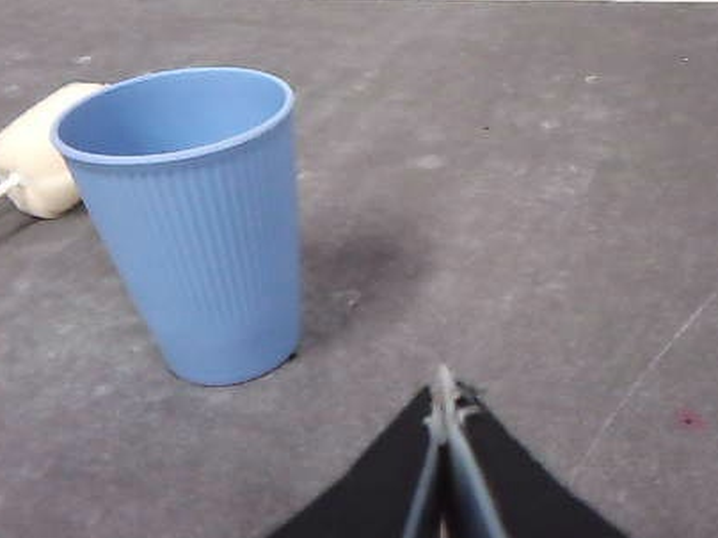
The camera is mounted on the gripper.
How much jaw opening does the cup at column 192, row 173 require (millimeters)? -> About 69 millimeters.
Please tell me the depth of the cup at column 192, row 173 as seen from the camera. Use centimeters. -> About 26 centimeters.
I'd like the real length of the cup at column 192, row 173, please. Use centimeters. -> About 12 centimeters.
